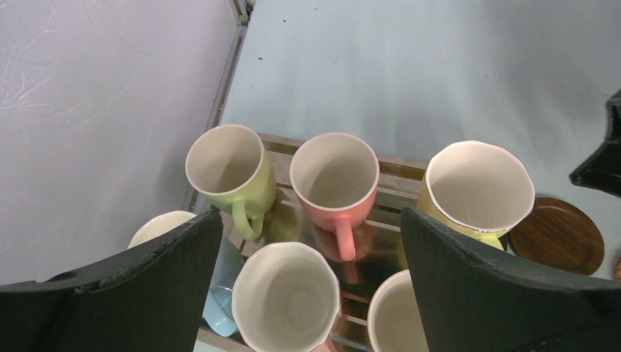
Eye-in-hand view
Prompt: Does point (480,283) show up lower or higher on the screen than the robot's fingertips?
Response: Lower

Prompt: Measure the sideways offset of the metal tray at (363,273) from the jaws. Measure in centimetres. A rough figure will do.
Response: Right 6cm

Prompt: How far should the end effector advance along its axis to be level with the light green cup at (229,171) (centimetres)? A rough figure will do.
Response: 17cm

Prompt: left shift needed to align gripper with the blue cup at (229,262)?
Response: Yes

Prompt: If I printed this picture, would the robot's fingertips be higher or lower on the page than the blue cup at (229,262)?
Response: Higher

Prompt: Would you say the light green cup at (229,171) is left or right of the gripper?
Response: Left

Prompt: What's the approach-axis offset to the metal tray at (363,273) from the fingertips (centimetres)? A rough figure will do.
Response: 6cm

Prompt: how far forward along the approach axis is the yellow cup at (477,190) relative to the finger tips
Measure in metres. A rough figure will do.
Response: 0.10m

